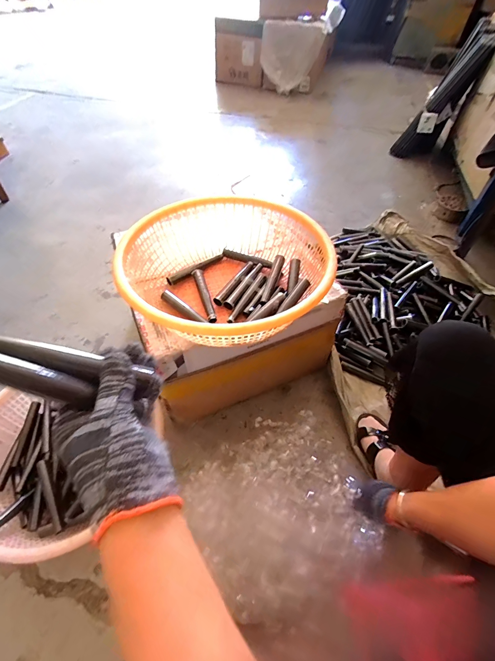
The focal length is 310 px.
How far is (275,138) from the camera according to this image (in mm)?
1930

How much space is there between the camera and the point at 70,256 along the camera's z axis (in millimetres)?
1148

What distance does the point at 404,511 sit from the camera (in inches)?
17.87

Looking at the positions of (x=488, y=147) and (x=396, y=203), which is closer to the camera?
(x=488, y=147)

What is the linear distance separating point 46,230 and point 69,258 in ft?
1.10

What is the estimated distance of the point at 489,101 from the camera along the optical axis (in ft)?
4.38

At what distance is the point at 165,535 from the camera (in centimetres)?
21.1

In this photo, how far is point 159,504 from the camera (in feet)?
0.70

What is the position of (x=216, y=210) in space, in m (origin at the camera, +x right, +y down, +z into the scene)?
(-0.073, -0.280, 0.730)

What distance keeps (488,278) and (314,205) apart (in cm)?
70.7

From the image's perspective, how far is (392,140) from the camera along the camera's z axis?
2.13 m

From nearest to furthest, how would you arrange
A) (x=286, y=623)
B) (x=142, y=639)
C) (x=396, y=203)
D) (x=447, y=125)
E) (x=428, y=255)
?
(x=142, y=639) → (x=286, y=623) → (x=428, y=255) → (x=396, y=203) → (x=447, y=125)

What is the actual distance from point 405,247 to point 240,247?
0.81 meters

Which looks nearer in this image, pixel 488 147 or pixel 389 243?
pixel 488 147

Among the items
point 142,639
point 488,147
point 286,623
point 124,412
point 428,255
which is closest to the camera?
point 142,639

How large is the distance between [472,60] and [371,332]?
1515mm

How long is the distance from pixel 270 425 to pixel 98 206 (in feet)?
4.27

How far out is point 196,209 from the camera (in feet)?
2.36

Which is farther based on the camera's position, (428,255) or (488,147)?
(428,255)

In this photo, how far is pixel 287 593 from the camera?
1.926 ft

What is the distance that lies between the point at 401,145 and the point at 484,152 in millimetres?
894

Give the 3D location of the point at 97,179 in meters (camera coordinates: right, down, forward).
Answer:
(-0.833, -0.836, 1.737)

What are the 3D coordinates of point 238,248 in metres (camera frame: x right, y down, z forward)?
(-0.022, -0.203, 0.777)
